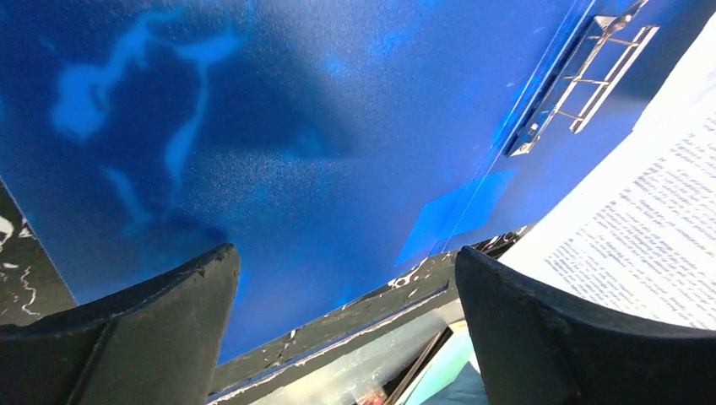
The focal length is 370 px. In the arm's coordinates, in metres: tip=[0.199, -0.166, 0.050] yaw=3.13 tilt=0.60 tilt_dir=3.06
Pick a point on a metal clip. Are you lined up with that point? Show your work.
Metal clip: at (604, 25)
Spot straight below the gripper: (304, 196)
Offset right in the image: about 0.200 m
Offset up in the image: about 0.027 m
Image right, in the arm's axes = (cos(yaw), sin(yaw)) = (cos(3.13), sin(3.13)) = (-1.000, 0.012)
Image up, in the arm's axes = (-sin(yaw), cos(yaw)) = (-0.012, -1.000)
Move = offset right * image right + offset up * image up = 0.200 * (-1.000, 0.012) + 0.027 * (-0.012, -1.000) = (-0.200, -0.025) m
New position = tip + move = (0.199, -0.166) + (-0.200, -0.025) = (-0.001, -0.191) m
Distance to move = sqrt((-0.200)^2 + (-0.025)^2) = 0.202 m
Lined up (within 0.02 m)? 0.202 >= 0.02, so no
